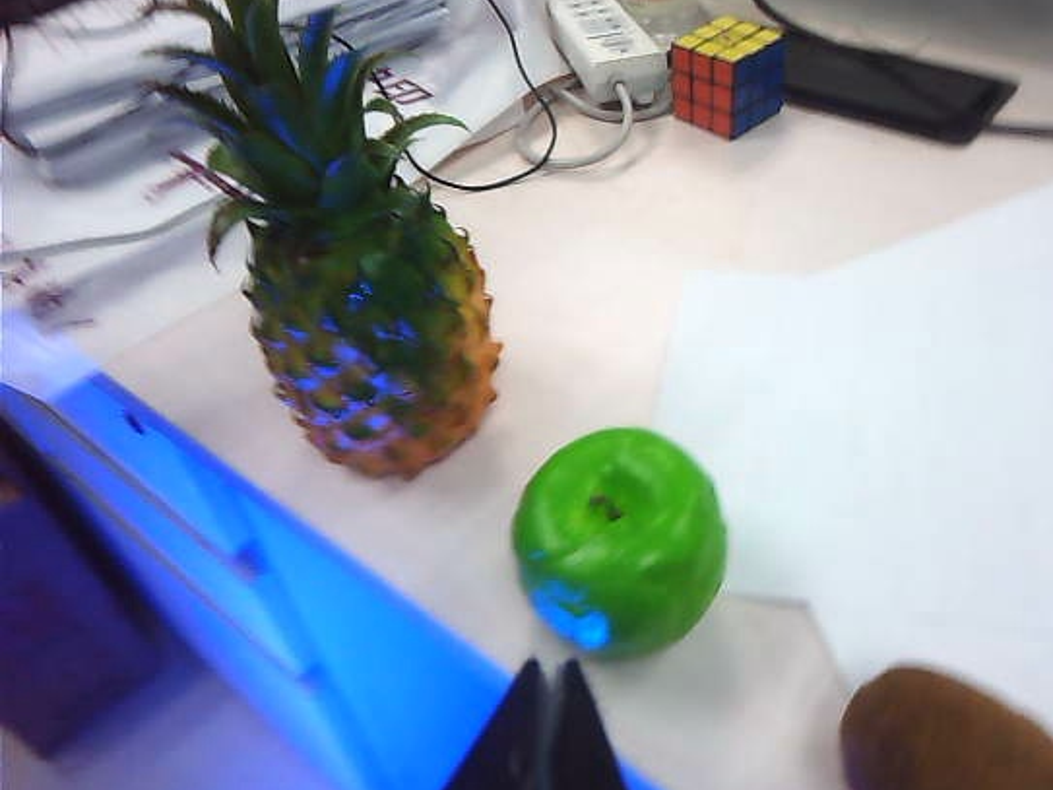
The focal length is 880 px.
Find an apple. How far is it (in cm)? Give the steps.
Location: (617, 525)
Edges: (543, 464), (697, 618)
Span in the image = √((697 - 543)² + (618 - 464)²) = 218 px
Actual span ≈ 7.7 cm
Depth = focal length × actual span / span in the image = 880 × 7.7 / 218 = 31.1 cm
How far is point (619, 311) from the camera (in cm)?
48.8
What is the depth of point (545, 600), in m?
0.306
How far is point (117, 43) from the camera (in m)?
0.619
